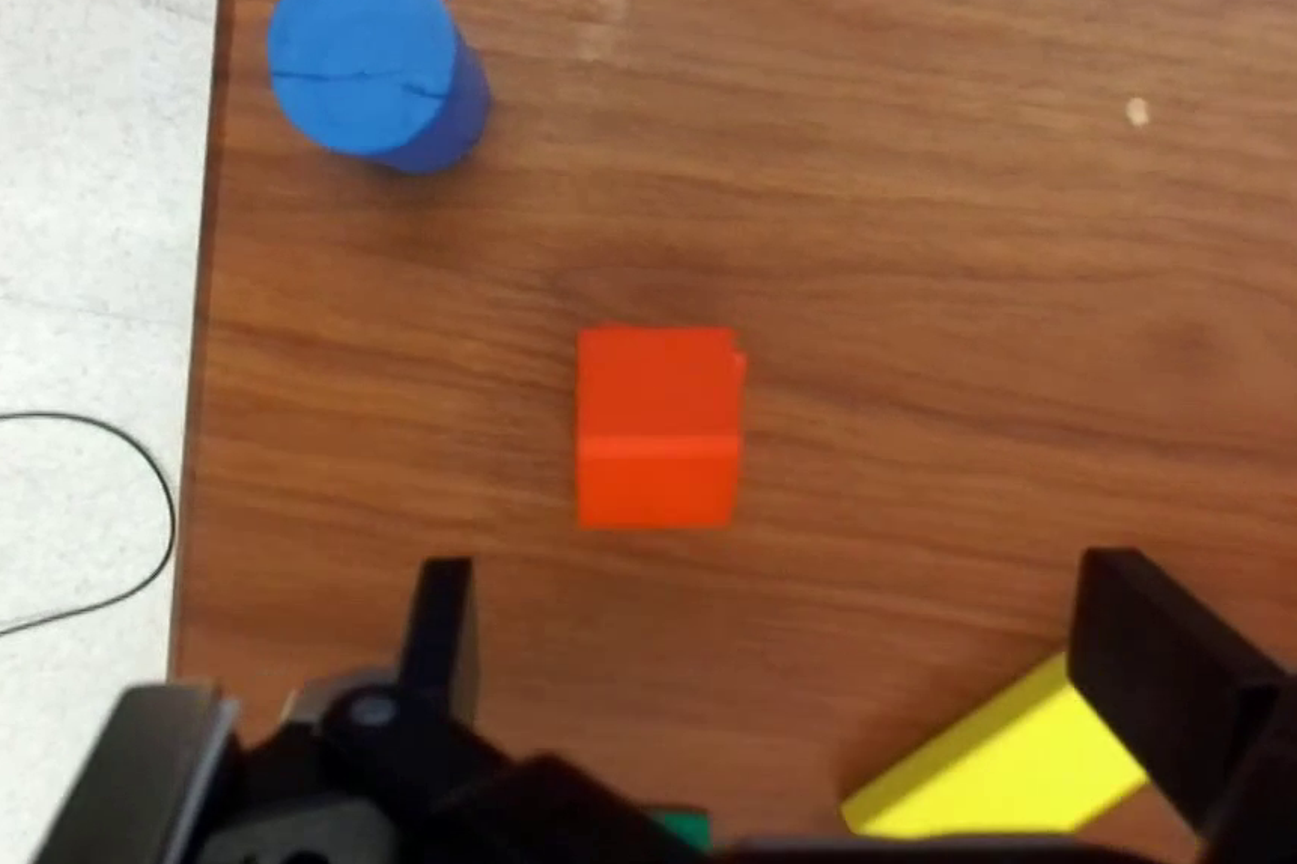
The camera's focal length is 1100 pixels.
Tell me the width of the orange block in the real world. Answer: In reality, the orange block is 3 centimetres wide.
